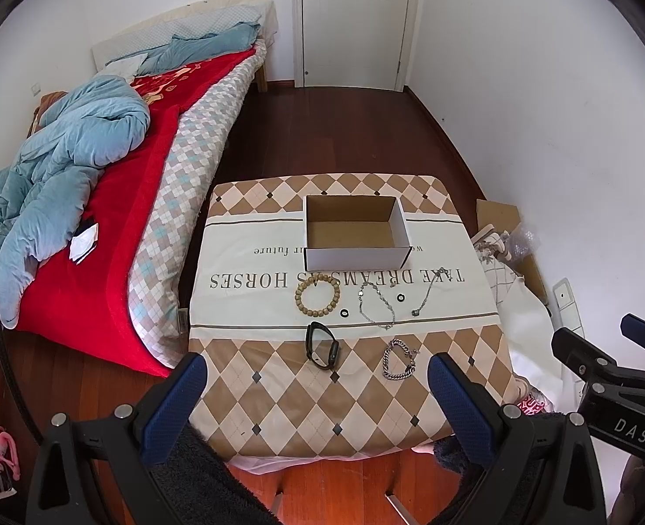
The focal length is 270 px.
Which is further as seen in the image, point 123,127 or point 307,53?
point 307,53

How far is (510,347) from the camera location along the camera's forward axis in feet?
2.14

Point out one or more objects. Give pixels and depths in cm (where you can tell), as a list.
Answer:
- diamond-pattern cloth (269,398): 36.2 cm
- wooden bead bracelet (317,297)
- closed door (353,30)
- pendant necklace (430,291)
- thin silver chain (375,305)
- black band (322,351)

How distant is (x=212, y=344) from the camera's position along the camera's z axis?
1.320ft

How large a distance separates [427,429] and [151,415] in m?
0.41

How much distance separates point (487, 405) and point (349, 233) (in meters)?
0.47

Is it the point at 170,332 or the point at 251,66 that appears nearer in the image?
the point at 170,332

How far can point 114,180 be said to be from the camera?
0.56 meters

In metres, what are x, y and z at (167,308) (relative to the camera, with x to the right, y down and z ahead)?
(-0.304, 0.087, 0.458)

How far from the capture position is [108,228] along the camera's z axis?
18.13 inches

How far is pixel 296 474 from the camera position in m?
0.62

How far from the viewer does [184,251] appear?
21.70 inches

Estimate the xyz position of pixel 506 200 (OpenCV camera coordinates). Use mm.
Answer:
(837, -292, 991)

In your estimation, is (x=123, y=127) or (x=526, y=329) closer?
(x=123, y=127)

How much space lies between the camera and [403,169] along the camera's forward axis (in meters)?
1.36

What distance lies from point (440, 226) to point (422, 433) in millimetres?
420

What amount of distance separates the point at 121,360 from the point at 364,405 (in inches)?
23.24

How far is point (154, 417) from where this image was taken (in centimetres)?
6.1
